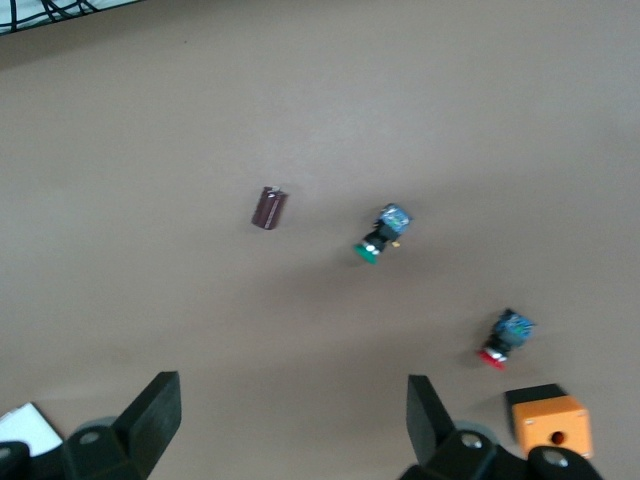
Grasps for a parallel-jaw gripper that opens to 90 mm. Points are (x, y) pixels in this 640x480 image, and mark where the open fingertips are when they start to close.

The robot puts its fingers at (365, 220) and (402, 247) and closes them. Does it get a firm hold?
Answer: Yes

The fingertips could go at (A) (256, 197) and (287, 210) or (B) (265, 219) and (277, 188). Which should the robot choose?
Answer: A

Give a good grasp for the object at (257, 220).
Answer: [[252, 199], [288, 214]]

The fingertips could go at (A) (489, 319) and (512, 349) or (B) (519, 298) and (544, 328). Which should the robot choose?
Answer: A

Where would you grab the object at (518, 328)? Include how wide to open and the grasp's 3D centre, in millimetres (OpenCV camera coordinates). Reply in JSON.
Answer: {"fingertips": [[476, 324], [518, 354]], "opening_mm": 75, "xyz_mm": [242, 135, 531]}

